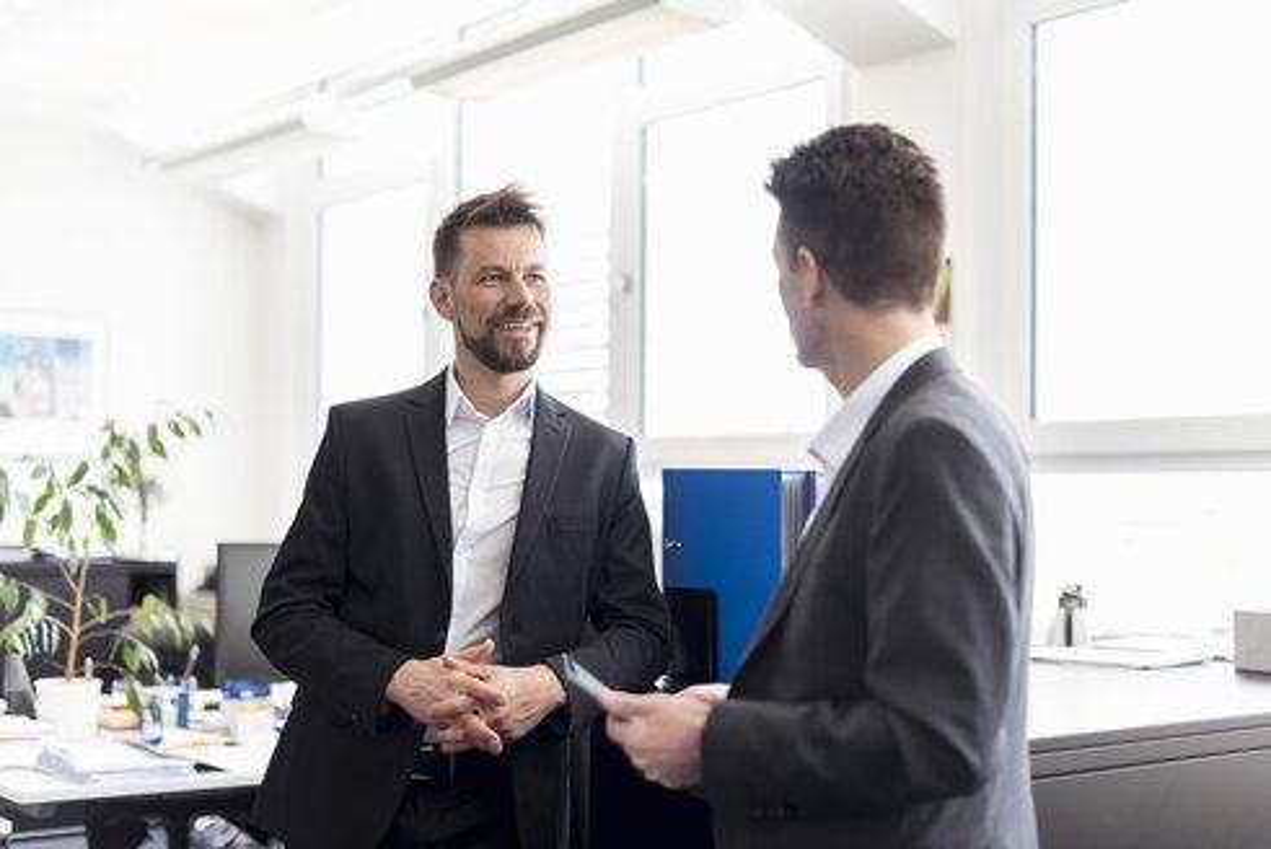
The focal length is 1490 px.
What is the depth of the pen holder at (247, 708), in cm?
343.4
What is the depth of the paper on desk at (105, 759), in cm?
301.2
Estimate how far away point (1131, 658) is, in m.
2.81
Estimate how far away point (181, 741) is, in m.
3.38
